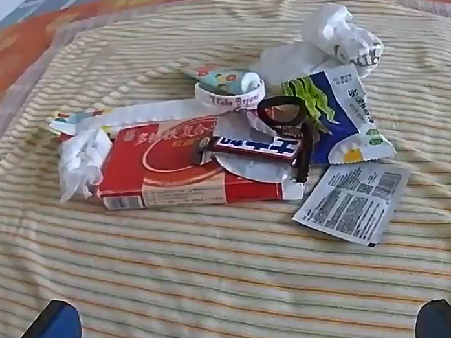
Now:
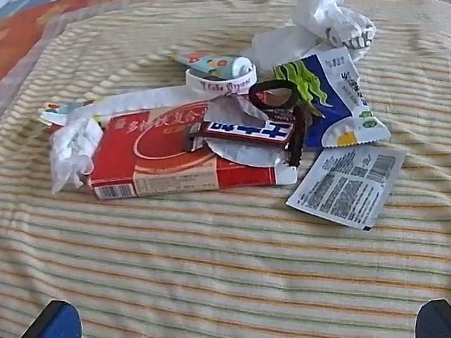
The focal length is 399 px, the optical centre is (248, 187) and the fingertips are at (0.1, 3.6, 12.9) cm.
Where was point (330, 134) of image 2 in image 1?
[337, 151]
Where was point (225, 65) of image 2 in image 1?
[234, 80]
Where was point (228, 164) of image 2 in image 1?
[236, 178]
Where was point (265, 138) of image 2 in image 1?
[273, 153]
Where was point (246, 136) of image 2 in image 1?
[254, 151]
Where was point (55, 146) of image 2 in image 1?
[64, 155]
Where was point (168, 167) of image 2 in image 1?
[177, 180]
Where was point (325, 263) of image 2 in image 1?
[330, 278]
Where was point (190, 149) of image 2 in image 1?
[199, 162]
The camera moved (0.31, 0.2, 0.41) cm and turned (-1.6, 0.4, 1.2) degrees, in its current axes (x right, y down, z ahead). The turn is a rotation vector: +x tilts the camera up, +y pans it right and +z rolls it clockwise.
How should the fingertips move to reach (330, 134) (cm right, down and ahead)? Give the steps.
Same point in image 1: (337, 151)
Lens distortion: small
Corrected for the turn = (337, 151) rotated by (1.6, -0.4, -1.2) degrees = (333, 138)
Shift in y = 138 - 134 = 4 px, too small to triangulate
Depth ≈ 28.1 cm
Right of the camera = (x - centre x) · depth / focal length = (330 - 248) · 28.1 / 399 = 5.8 cm
Down from the camera = (y - centre y) · depth / focal length = (134 - 187) · 28.1 / 399 = -3.7 cm
Offset = (right, down, depth) - fingertips = (5.8, -3.7, 28.1) - (0.1, 3.6, 12.9) = (5.7, -7.3, 15.2) cm
Would the fingertips close on that exact spot? no
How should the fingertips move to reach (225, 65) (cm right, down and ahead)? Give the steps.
Same point in image 1: (234, 80)
Lens distortion: small
Corrected for the turn = (234, 80) rotated by (1.6, -0.4, -1.2) degrees = (229, 68)
Shift in x = 229 - 225 = 4 px, too small to triangulate
Depth ≈ 33.7 cm
Right of the camera ≈ -2.0 cm
Down from the camera ≈ -10.7 cm
Offset = (right, down, depth) - fingertips = (-2.0, -10.7, 33.7) - (0.1, 3.6, 12.9) = (-2.1, -14.3, 20.8) cm
Would the fingertips close on that exact spot? no
